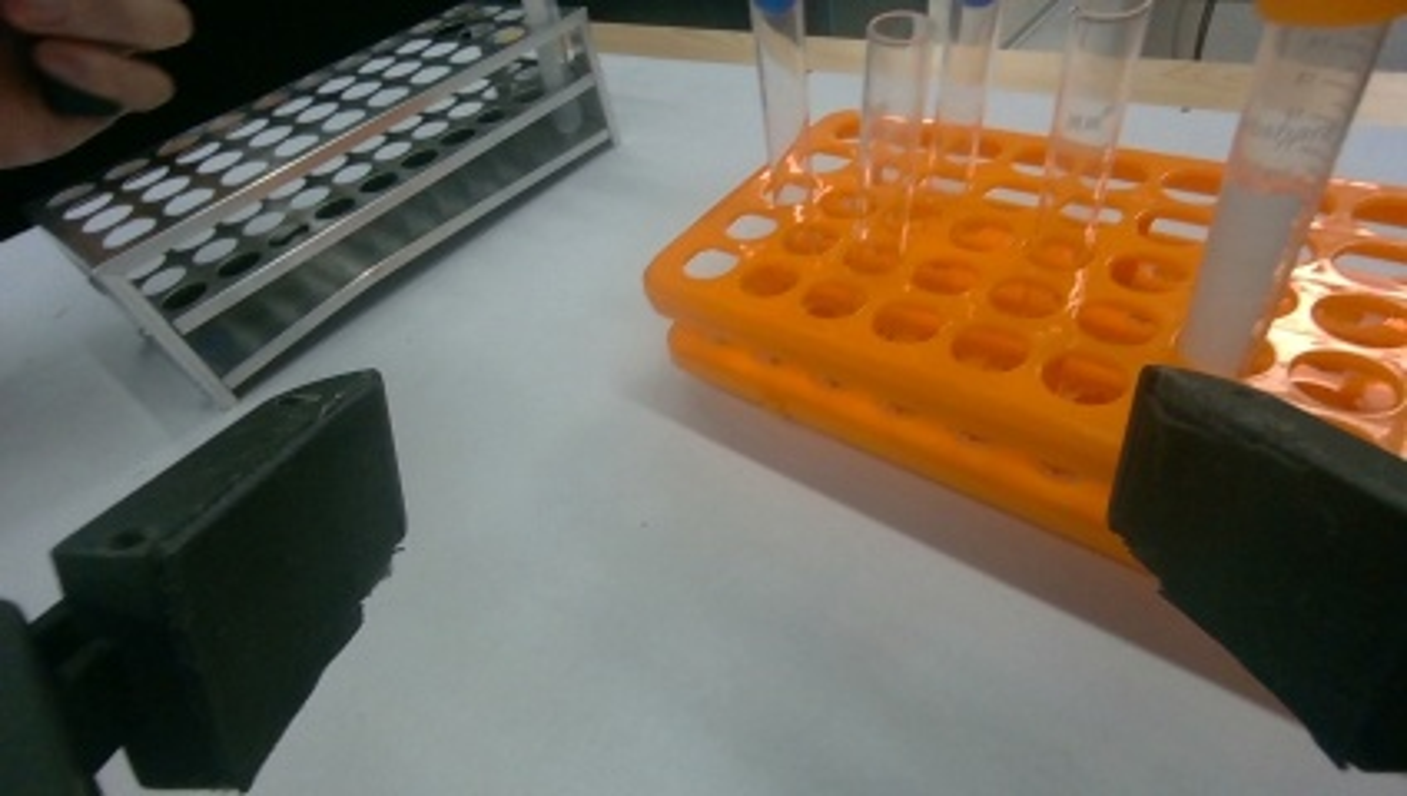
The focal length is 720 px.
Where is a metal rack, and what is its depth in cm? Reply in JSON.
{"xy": [482, 104], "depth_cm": 35.9}
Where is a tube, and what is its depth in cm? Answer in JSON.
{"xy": [1315, 58], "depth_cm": 11.8}
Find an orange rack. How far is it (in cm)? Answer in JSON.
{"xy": [954, 356], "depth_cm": 18.1}
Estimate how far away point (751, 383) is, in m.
0.227
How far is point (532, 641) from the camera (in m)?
0.199
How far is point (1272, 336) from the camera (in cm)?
16.5
